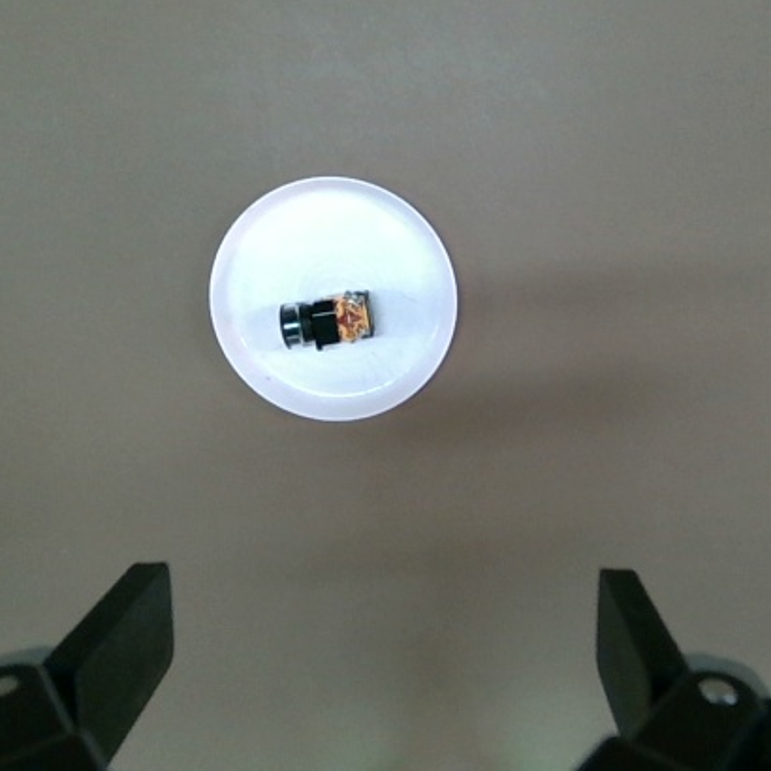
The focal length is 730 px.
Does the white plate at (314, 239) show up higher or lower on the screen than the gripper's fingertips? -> higher
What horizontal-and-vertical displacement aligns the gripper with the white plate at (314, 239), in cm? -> left by 7.8, up by 7.7
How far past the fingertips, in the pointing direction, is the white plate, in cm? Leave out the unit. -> 39.2
